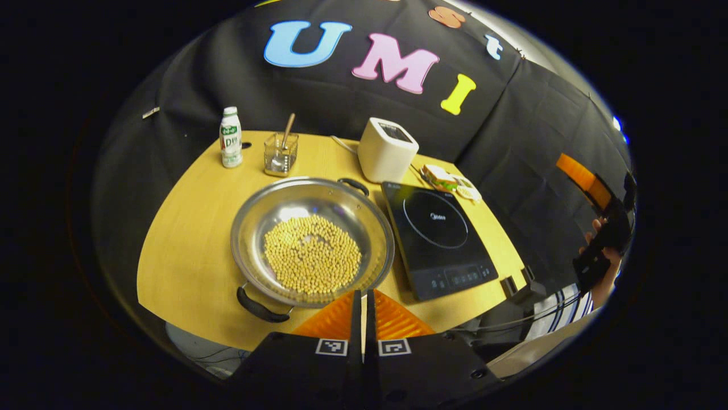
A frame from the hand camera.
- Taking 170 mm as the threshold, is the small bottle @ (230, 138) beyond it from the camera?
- Yep
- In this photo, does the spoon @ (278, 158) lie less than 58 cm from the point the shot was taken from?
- Yep
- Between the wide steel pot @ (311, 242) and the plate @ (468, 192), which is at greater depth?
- The plate
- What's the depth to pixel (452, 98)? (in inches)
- 28.5 in
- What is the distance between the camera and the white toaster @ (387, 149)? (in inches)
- 18.1 in
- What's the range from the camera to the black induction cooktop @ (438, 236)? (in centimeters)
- 37.6 cm
